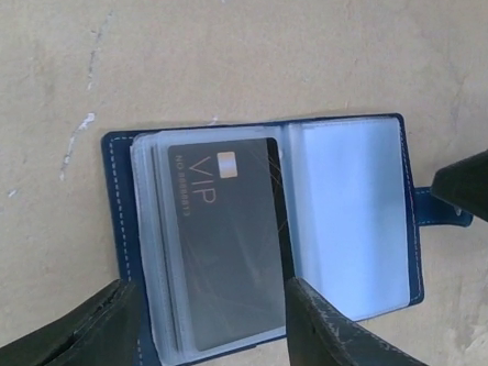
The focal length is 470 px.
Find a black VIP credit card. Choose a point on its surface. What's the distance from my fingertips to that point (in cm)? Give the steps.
Where the fingertips would meet: at (210, 290), depth ~ 14.8 cm
Black VIP credit card: at (236, 252), depth ~ 20.4 cm
Forward = object depth - fingertip depth = 20.4 - 14.8 = 5.6 cm
Right of the fingertips ~ 0.8 cm
Down from the fingertips ~ -0.7 cm
Straight-line distance = sqrt(forward**2 + right**2 + down**2) = sqrt(5.6**2 + 0.8**2 + (-0.7)**2) = 5.7 cm
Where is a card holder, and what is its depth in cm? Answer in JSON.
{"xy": [256, 204], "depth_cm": 20.9}
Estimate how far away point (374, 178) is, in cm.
23.2
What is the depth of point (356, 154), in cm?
22.9
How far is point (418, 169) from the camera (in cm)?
26.4
